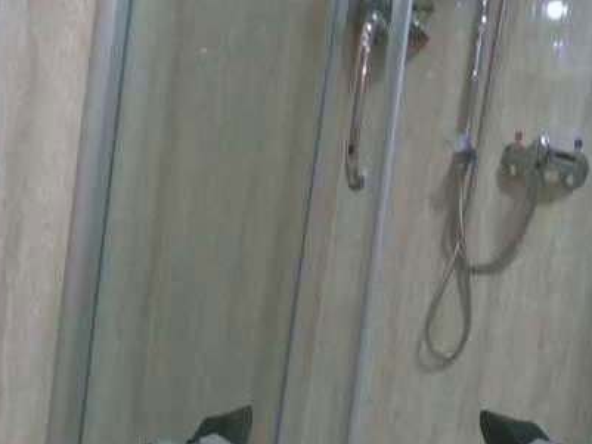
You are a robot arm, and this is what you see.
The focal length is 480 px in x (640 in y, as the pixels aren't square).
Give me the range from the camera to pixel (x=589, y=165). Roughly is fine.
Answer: 46 in, roughly.
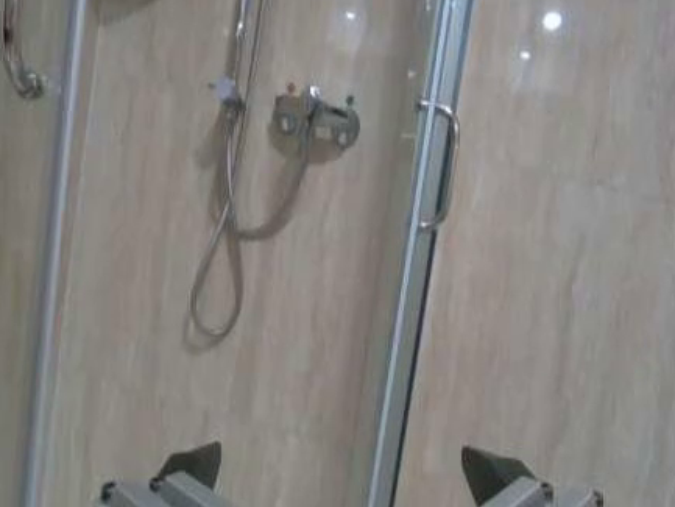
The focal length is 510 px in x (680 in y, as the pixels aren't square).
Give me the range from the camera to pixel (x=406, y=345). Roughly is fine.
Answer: 34 in, roughly.
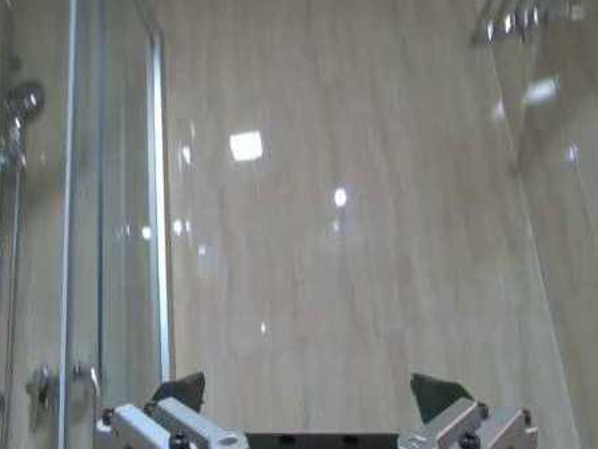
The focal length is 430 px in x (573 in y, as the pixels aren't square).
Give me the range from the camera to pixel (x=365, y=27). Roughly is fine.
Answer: 59 in, roughly.
